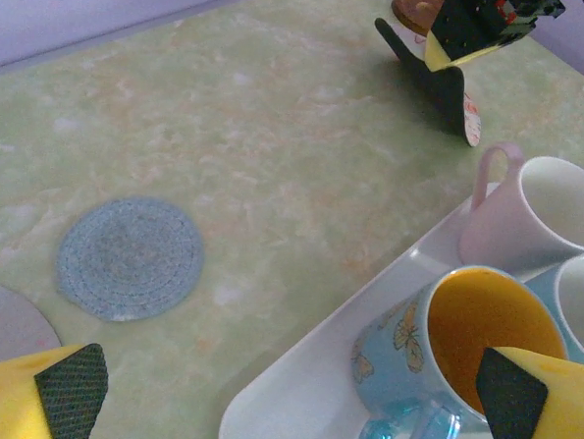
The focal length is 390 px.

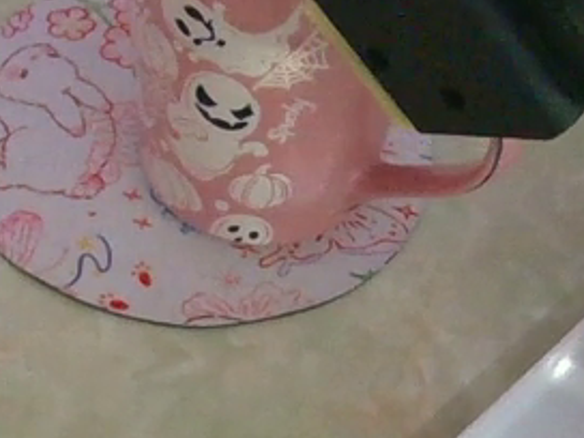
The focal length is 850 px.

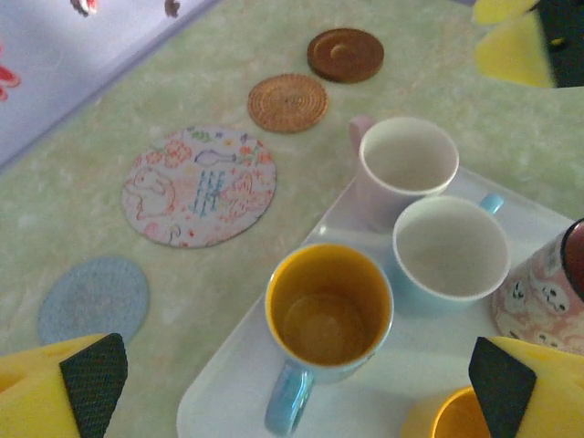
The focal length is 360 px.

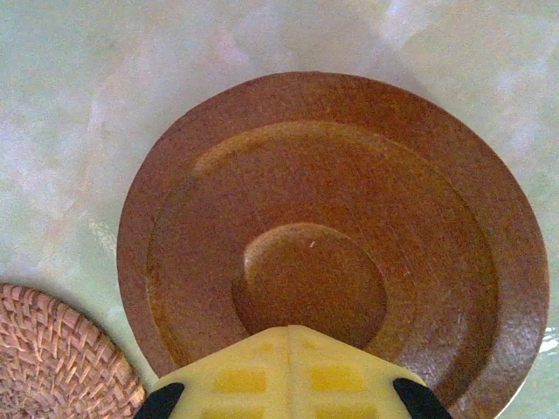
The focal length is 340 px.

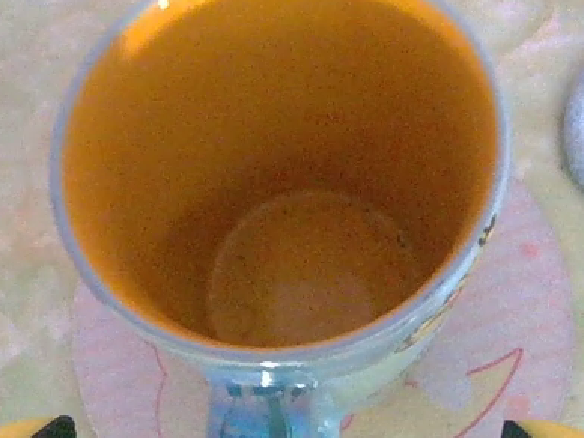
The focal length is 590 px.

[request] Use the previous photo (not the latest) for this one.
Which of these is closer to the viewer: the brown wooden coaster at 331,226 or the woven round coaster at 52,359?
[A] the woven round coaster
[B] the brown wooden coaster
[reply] [B] the brown wooden coaster
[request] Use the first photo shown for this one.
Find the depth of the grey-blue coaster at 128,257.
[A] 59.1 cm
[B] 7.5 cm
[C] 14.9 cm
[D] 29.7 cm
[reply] [D] 29.7 cm
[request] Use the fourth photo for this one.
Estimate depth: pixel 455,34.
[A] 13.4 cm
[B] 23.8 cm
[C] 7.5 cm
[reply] [C] 7.5 cm
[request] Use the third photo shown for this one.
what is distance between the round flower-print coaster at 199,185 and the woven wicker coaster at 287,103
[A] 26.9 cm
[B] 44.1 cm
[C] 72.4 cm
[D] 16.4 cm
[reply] [D] 16.4 cm
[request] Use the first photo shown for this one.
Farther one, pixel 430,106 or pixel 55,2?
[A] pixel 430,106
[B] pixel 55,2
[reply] [A] pixel 430,106
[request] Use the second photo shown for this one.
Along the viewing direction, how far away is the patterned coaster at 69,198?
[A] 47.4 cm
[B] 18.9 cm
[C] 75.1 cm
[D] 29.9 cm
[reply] [D] 29.9 cm
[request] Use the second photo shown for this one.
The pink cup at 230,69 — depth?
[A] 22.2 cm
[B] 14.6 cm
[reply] [A] 22.2 cm
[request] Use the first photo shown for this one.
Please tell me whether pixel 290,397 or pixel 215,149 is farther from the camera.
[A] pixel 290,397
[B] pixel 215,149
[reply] [B] pixel 215,149
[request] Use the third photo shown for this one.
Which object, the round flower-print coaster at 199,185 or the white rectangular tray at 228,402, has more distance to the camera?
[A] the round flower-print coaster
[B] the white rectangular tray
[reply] [A] the round flower-print coaster
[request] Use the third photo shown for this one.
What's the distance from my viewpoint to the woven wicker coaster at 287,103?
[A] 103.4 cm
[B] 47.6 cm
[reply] [B] 47.6 cm
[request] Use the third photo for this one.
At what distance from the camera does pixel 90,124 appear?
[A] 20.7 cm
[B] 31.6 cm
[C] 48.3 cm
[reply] [C] 48.3 cm
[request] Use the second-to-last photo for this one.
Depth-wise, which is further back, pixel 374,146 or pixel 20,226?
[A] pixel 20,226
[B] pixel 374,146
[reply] [A] pixel 20,226
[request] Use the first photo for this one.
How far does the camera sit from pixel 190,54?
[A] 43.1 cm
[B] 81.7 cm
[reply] [A] 43.1 cm
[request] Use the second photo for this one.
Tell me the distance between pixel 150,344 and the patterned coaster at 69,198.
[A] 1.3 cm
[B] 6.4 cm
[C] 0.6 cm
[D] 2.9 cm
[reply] [B] 6.4 cm
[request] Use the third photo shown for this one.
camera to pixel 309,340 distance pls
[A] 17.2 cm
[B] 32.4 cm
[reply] [B] 32.4 cm
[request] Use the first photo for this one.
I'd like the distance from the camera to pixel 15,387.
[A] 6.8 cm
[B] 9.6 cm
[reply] [A] 6.8 cm
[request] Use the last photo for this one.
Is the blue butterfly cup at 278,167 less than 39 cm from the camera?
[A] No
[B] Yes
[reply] [B] Yes
